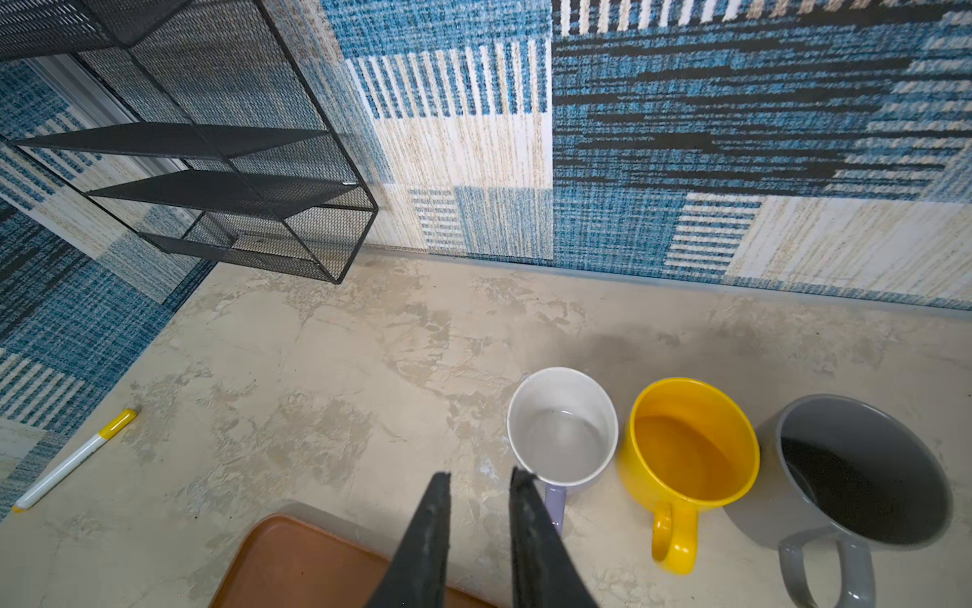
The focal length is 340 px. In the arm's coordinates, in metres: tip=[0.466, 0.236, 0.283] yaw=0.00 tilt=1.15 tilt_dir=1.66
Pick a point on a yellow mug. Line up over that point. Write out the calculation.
Yellow mug: pixel (690, 448)
Where the gripper would land: (533, 561)
Error right in the image ≈ 0.152 m
Error up in the image ≈ 0.076 m
Image right, in the arm's axes = (cos(yaw), sin(yaw)) = (cos(0.00), sin(0.00)) = (1.000, 0.000)
Image up, in the arm's axes = (-sin(yaw), cos(yaw)) = (0.000, 1.000)
Move = error right * image right + error up * image up = 0.152 * (1.000, 0.000) + 0.076 * (0.000, 1.000) = (0.152, 0.076) m
New position = tip + move = (0.466, 0.236) + (0.152, 0.076) = (0.618, 0.312) m
Length of the move = sqrt(0.152^2 + 0.076^2) = 0.170 m
Lined up before the move (within 0.02 m)? 0.170 >= 0.02, so no
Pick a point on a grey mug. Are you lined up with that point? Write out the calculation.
Grey mug: pixel (852, 482)
Where the gripper would land: (533, 561)
Error right in the image ≈ 0.236 m
Error up in the image ≈ 0.036 m
Image right, in the arm's axes = (cos(yaw), sin(yaw)) = (cos(0.00), sin(0.00)) = (1.000, 0.000)
Image up, in the arm's axes = (-sin(yaw), cos(yaw)) = (0.000, 1.000)
Move = error right * image right + error up * image up = 0.236 * (1.000, 0.000) + 0.036 * (0.000, 1.000) = (0.236, 0.036) m
New position = tip + move = (0.466, 0.236) + (0.236, 0.036) = (0.702, 0.272) m
Length of the move = sqrt(0.236^2 + 0.036^2) = 0.239 m
Lined up (within 0.02 m)? 0.239 >= 0.02, so no
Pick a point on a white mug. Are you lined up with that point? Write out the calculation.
White mug: pixel (562, 419)
Where the gripper would land: (533, 561)
Error right in the image ≈ 0.042 m
Error up in the image ≈ 0.112 m
Image right, in the arm's axes = (cos(yaw), sin(yaw)) = (cos(0.00), sin(0.00)) = (1.000, 0.000)
Image up, in the arm's axes = (-sin(yaw), cos(yaw)) = (0.000, 1.000)
Move = error right * image right + error up * image up = 0.042 * (1.000, 0.000) + 0.112 * (0.000, 1.000) = (0.042, 0.112) m
New position = tip + move = (0.466, 0.236) + (0.042, 0.112) = (0.508, 0.348) m
Length of the move = sqrt(0.042^2 + 0.112^2) = 0.120 m
Lined up (within 0.02 m)? 0.120 >= 0.02, so no
